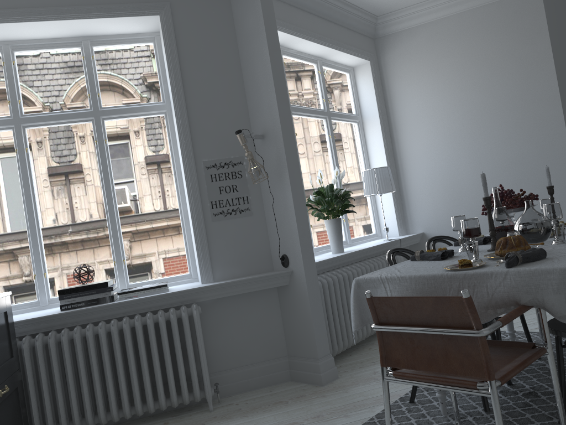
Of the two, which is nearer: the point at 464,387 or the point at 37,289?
the point at 464,387

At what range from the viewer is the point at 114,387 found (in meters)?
3.29

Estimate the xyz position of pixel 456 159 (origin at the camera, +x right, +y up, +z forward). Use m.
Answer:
(1.92, 0.59, 5.44)

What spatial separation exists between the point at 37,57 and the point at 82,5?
1.92 ft

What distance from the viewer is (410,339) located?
1978 mm

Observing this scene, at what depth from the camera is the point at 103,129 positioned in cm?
384

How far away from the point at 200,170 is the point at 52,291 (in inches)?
56.8

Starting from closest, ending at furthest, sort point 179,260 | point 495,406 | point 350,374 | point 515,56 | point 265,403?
point 495,406
point 265,403
point 350,374
point 179,260
point 515,56

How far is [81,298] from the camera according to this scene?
131 inches

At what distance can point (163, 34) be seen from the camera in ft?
12.0

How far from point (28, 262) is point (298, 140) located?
2.57 m

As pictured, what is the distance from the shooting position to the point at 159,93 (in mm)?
3974

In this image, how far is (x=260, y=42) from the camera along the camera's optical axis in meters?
3.61

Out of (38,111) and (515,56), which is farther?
(515,56)

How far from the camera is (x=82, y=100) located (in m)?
3.83

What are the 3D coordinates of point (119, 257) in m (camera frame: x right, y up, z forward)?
(-1.26, -0.35, 3.79)

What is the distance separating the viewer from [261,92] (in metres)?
3.66

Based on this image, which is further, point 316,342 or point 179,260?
point 179,260

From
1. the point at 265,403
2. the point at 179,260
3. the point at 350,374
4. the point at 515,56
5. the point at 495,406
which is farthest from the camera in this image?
the point at 515,56

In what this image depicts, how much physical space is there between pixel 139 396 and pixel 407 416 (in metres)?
1.72

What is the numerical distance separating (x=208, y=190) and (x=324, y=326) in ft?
4.32

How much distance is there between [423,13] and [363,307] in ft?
13.7

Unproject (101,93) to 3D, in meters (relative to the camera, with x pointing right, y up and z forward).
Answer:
(-1.43, 0.94, 3.87)
